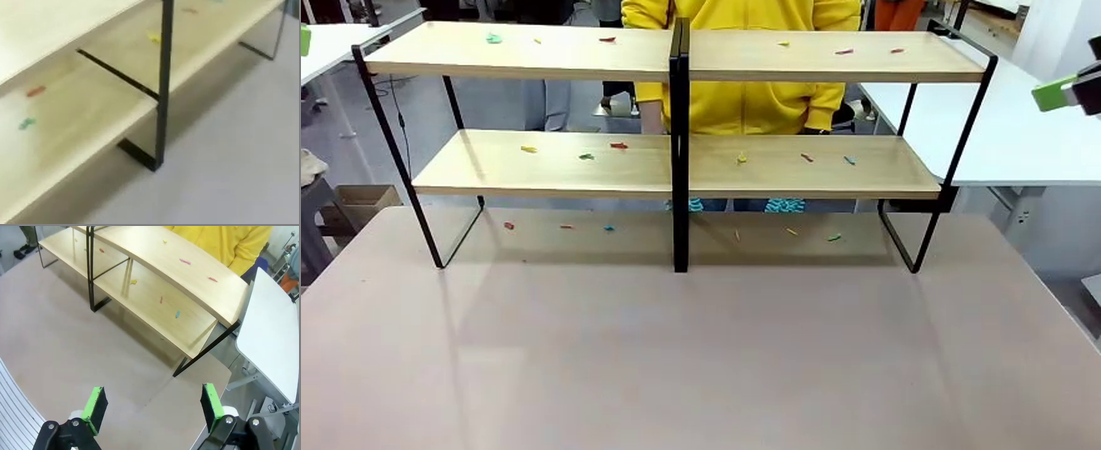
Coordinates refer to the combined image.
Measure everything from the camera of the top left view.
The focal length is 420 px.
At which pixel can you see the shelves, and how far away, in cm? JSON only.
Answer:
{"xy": [5, 27], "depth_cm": 40.7}

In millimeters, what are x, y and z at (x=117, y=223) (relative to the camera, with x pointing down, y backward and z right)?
(171, -636, -47)

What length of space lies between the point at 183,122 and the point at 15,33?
18.20 inches

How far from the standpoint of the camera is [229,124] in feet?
2.684

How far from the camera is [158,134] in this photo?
2.206 feet

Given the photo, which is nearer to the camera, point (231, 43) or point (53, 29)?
point (53, 29)

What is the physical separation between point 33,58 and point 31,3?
103mm

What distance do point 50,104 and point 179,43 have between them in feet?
0.864

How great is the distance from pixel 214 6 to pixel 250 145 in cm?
28.7

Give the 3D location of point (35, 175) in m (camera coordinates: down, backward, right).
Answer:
(0.077, -0.499, -0.138)

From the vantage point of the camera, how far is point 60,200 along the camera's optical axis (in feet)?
2.159

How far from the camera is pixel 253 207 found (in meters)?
0.683

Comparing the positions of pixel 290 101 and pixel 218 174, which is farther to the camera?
pixel 290 101

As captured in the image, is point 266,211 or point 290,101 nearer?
point 266,211

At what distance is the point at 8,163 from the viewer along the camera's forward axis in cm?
50.7

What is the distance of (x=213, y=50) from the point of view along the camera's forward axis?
72.9cm

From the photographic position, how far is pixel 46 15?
0.427 meters

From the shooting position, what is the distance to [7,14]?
0.425 metres
